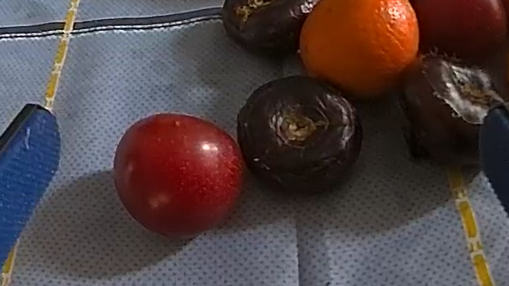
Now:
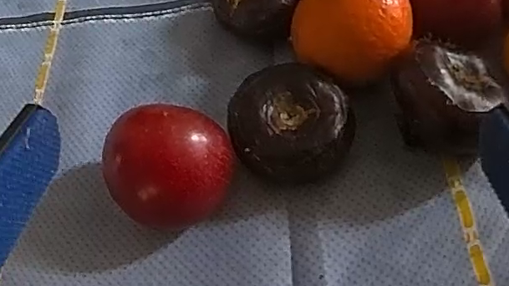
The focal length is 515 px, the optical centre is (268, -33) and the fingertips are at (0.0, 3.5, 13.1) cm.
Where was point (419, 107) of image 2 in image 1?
[425, 119]
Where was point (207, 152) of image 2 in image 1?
[218, 161]
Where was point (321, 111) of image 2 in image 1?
[329, 123]
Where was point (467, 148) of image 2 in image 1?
[471, 159]
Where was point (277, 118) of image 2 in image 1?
[286, 129]
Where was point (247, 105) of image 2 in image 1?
[257, 116]
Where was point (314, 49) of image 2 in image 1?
[323, 62]
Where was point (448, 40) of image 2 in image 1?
[454, 55]
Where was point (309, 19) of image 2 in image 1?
[318, 33]
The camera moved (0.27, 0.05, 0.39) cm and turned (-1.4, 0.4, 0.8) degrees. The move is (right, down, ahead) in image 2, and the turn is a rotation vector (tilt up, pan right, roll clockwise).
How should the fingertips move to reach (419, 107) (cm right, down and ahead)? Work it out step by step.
Match in image 1: (425, 119)
Lens distortion: too large to triangulate
Estimated depth: about 14.8 cm
Right of the camera: about 4.6 cm
Down from the camera: about 4.3 cm
From the fingertips = (right, down, depth) - fingertips = (4.6, 4.3, 14.8) - (0.0, 3.5, 13.1) = (4.6, 0.8, 1.7) cm
If I closed now, would that point be between the fingertips? maybe
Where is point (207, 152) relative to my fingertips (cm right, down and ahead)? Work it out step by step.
Match in image 1: (218, 161)
Lens distortion: too large to triangulate
Estimated depth: about 14.2 cm
Right of the camera: about -1.8 cm
Down from the camera: about 5.4 cm
From the fingertips = (right, down, depth) - fingertips = (-1.8, 5.4, 14.2) - (0.0, 3.5, 13.1) = (-1.8, 1.9, 1.1) cm
If I closed now, would that point be between the fingertips? no
